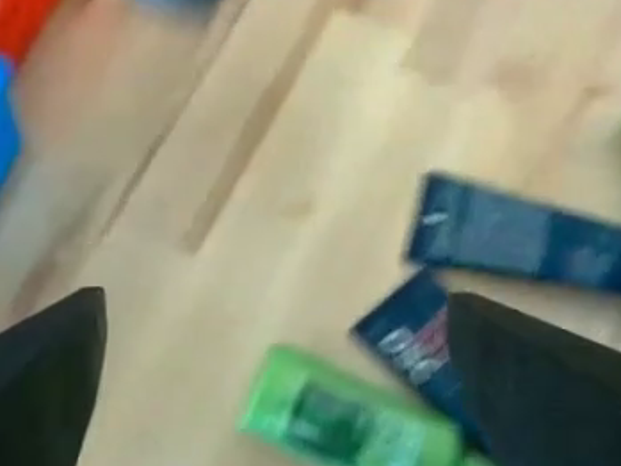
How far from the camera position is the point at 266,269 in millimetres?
267

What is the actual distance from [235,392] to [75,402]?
0.169 metres

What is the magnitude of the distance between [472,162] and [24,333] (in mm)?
246

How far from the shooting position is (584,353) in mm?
84

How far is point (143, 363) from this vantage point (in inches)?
9.89

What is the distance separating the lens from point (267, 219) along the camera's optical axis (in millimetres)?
274

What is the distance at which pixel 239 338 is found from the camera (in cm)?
25.8

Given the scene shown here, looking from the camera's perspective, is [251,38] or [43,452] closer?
[43,452]

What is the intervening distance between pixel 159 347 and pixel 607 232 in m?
0.197

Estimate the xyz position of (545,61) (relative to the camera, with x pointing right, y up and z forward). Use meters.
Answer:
(0.118, 0.088, 0.310)

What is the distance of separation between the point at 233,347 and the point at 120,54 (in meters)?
0.165

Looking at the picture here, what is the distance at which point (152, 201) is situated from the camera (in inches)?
10.70

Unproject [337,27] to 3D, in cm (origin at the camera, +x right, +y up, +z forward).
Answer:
(1.3, 10.9, 30.6)

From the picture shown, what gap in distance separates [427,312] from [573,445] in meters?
0.180

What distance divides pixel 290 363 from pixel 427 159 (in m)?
0.122

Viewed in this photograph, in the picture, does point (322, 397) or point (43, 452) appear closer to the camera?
point (43, 452)

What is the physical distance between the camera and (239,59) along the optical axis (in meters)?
0.296

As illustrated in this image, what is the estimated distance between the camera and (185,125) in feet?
0.932

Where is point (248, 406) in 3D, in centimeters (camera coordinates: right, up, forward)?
(-2.6, -6.9, 23.1)

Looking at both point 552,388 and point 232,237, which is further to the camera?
point 232,237

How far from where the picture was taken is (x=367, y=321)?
0.260 meters
